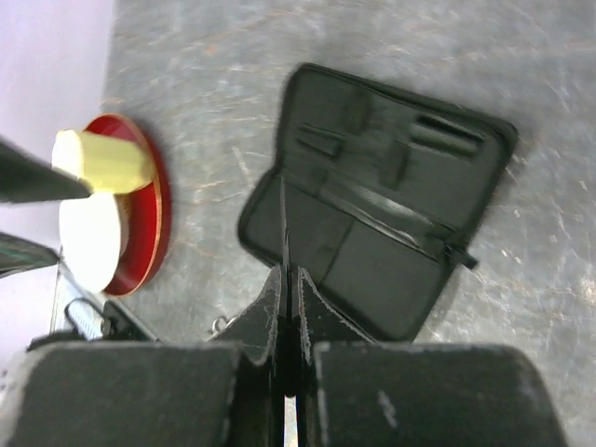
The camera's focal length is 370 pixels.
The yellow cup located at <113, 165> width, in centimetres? My estimate is 7.7cm.
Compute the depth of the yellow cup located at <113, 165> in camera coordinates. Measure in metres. That's 0.486m.
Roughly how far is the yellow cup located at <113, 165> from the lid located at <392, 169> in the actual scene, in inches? Estimated: 14.6in.
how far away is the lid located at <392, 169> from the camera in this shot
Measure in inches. The depth is 12.7in.
